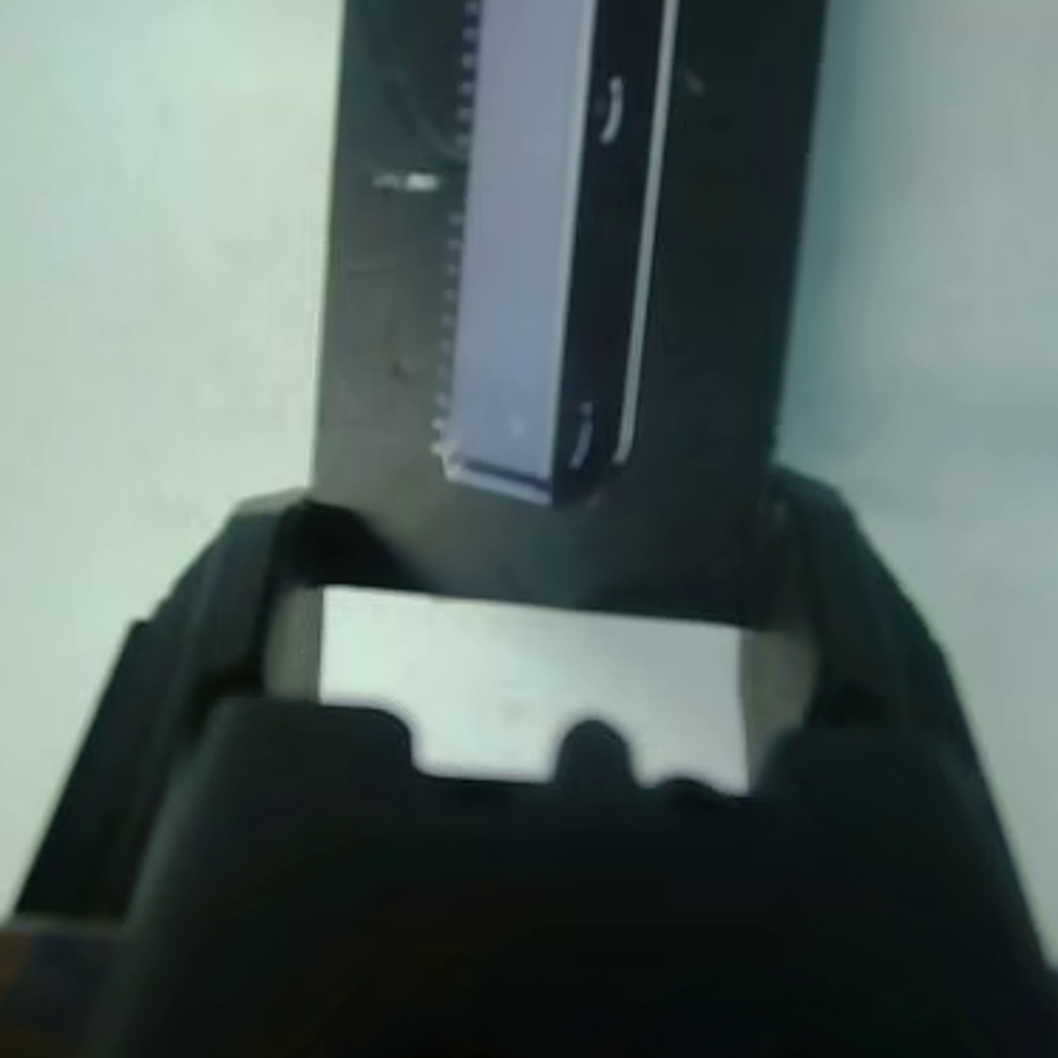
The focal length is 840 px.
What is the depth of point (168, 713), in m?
0.07
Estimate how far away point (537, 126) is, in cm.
9.5
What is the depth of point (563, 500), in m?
0.10
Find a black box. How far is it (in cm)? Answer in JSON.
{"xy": [580, 106], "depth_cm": 9.2}
